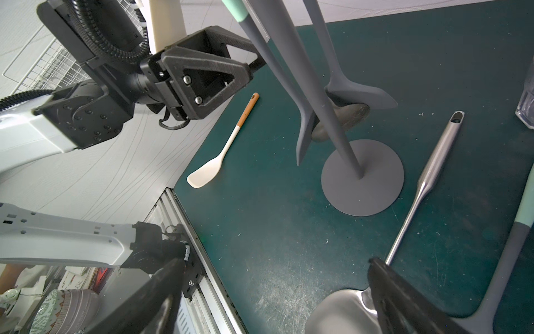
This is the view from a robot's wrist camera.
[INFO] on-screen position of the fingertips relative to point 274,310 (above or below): above
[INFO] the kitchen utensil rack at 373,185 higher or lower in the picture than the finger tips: higher
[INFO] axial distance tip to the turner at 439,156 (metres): 0.195
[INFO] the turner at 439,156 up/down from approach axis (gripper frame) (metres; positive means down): +0.030
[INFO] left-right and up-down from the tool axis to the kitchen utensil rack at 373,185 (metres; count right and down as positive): [+0.170, +0.091]
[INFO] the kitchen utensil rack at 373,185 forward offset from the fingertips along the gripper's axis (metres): 0.214
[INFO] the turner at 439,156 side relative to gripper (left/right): right
